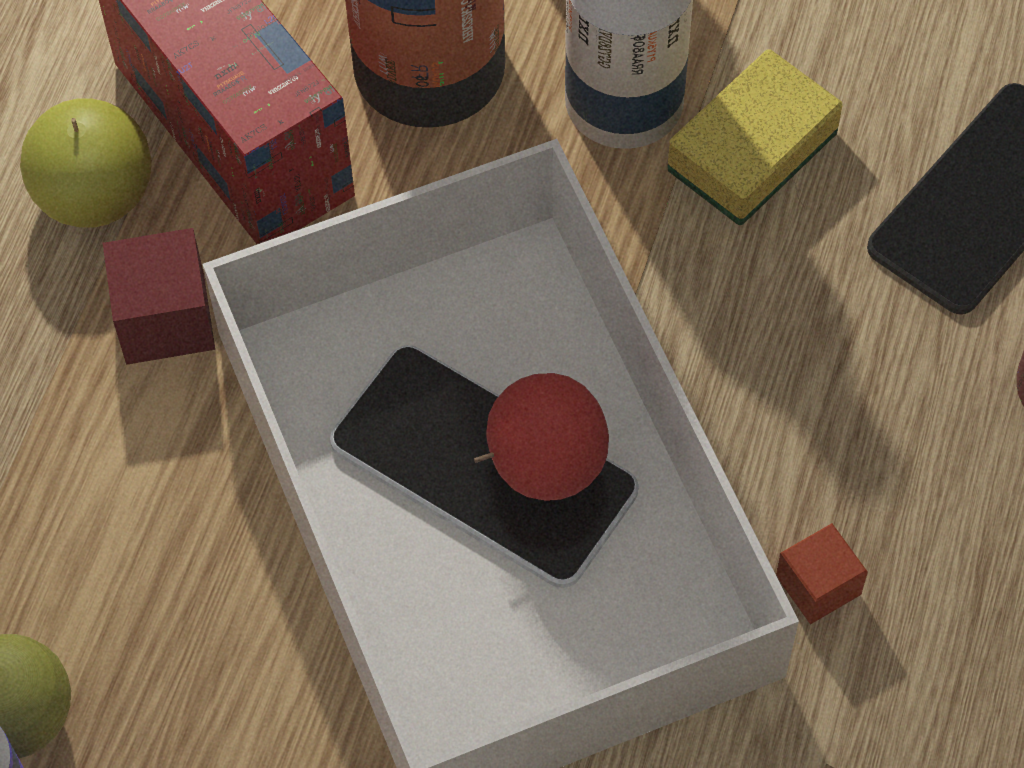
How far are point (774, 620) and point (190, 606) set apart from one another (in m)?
0.30

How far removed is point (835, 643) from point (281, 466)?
11.71 inches

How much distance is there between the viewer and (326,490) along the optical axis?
1.35 m

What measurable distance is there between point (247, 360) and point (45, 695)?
0.644 ft

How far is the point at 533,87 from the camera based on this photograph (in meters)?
1.47

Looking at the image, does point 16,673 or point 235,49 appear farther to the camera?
point 235,49

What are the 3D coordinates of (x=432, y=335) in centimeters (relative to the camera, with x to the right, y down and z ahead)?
(-4.3, -2.6, 139.1)

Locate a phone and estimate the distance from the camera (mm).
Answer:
[963,211], 1419 mm

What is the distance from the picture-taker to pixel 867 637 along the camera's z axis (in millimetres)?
1312

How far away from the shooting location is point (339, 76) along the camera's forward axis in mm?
1474

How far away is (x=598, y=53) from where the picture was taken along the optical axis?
1.37 metres

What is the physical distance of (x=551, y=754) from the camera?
49.48 inches

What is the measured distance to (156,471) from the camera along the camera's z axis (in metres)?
1.36

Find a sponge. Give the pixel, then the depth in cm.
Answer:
(754,136), 141.4 cm

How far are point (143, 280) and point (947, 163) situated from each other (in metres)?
0.45

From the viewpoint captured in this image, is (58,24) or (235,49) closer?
(235,49)

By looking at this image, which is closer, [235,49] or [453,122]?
[235,49]

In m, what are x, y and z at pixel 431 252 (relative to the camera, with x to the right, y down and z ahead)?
(-0.044, -0.072, 1.404)

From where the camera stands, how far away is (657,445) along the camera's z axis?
4.457 feet
